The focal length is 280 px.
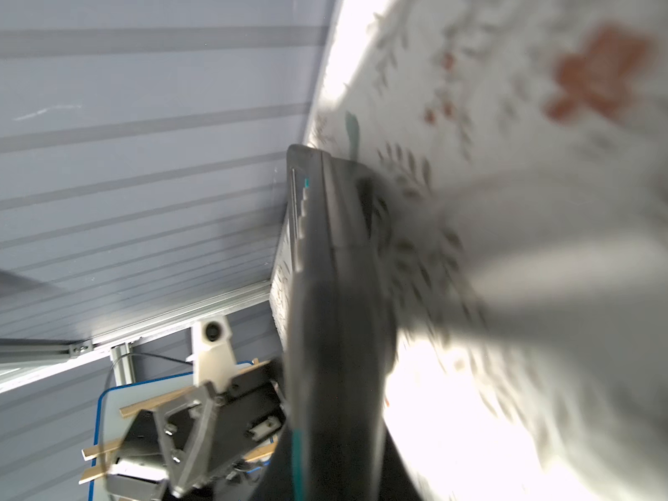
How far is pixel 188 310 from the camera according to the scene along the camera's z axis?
73.6cm

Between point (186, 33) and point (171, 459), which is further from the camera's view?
point (171, 459)

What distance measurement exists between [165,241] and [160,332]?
1.628 feet

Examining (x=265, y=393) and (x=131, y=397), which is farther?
(x=131, y=397)

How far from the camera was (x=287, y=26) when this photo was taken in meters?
0.14

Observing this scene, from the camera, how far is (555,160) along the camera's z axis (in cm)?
5.4

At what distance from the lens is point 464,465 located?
0.367ft

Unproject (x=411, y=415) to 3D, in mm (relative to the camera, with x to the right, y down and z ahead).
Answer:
(40, 79, 145)

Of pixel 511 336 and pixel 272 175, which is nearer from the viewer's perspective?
pixel 511 336

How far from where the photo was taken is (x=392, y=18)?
8.3 cm

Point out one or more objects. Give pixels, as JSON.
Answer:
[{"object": "calculator", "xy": [332, 304]}]

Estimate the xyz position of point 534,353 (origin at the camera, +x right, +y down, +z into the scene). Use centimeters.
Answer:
(5.0, 2.4, 7.0)

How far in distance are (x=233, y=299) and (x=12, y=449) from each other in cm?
51.2

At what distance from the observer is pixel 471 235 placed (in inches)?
3.06

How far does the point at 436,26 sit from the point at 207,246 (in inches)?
15.65

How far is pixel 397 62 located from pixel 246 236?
37.2 cm

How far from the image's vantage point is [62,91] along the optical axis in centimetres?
12.8

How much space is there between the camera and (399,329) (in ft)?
0.43
